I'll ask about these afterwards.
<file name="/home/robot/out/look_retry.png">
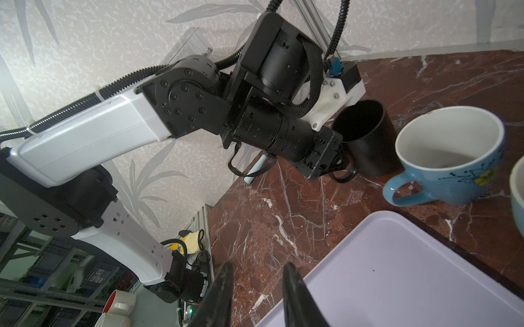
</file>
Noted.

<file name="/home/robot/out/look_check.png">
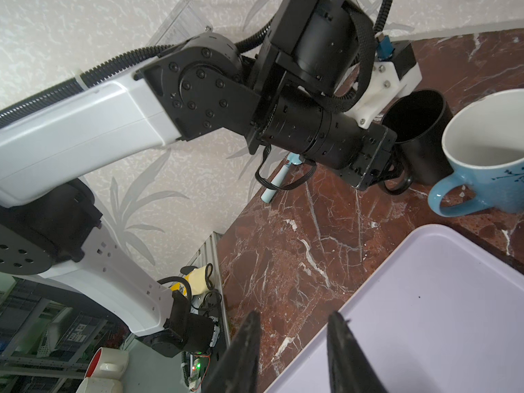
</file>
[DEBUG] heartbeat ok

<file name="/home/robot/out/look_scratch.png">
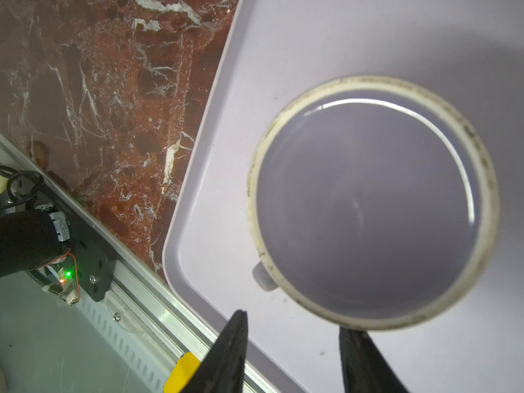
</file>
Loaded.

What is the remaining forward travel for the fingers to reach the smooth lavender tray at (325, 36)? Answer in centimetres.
11.3 centimeters

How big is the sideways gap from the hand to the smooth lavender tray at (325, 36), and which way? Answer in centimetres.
2.5 centimeters right

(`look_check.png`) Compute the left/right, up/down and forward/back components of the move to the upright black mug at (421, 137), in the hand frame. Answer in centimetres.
15.7 centimeters right, 1.7 centimeters up, 20.1 centimeters forward

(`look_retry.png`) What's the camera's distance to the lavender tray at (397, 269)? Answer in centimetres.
24.7 centimeters

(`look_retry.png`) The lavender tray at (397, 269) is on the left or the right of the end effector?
Right

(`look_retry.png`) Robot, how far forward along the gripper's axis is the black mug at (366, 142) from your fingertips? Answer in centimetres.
19.4 centimeters

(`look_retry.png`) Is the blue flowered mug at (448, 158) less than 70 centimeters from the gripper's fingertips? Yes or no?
Yes

